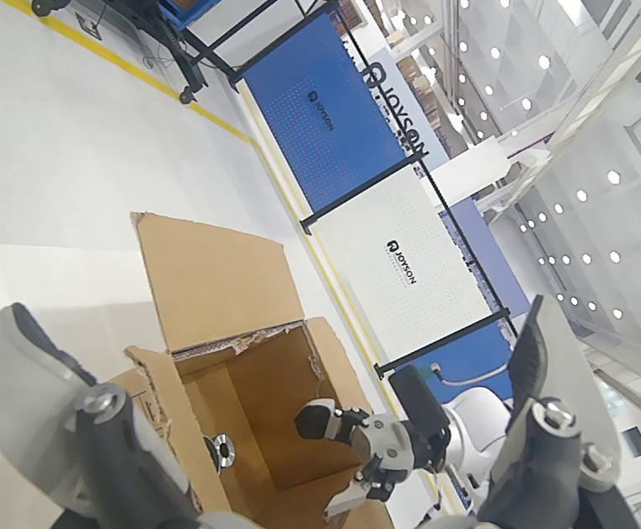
Of pixel x=506, y=141 and pixel x=60, y=105, the one with the larger depth is pixel x=506, y=141.
From the lens, pixel x=407, y=141 is about 3.32 metres away.
Looking at pixel x=613, y=355 and pixel x=338, y=69, the camera sits closer to pixel x=338, y=69.
The depth of pixel x=205, y=70 is 3.25 metres.
Seen from the camera, pixel x=296, y=235 lies at a depth of 3.28 metres.
